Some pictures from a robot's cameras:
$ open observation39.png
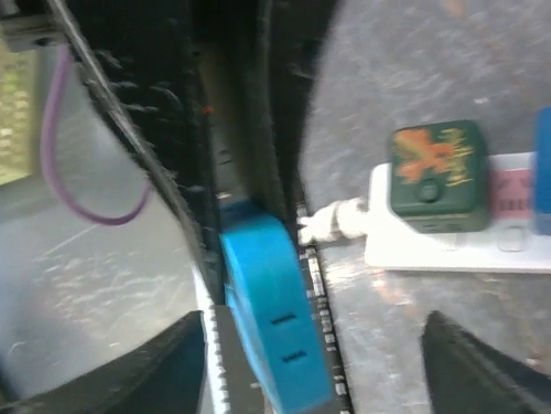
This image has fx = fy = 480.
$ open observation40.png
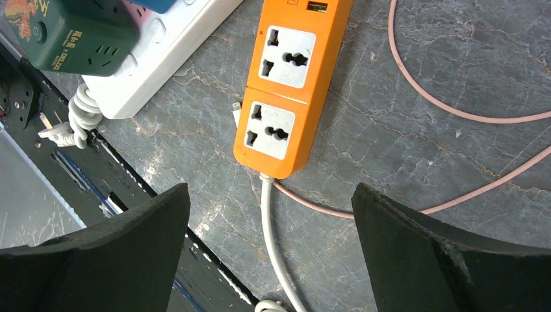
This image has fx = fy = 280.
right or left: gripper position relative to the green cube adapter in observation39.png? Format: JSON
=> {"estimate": "left"}
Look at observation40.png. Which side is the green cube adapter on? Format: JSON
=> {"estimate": "left"}
